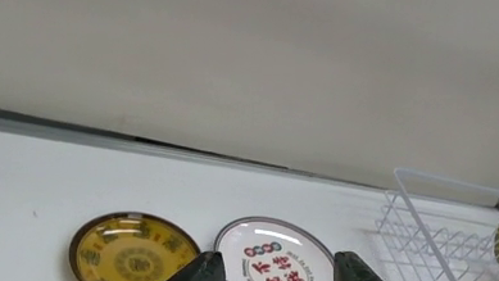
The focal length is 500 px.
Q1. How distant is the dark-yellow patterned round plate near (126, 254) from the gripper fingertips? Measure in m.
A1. 0.449m.

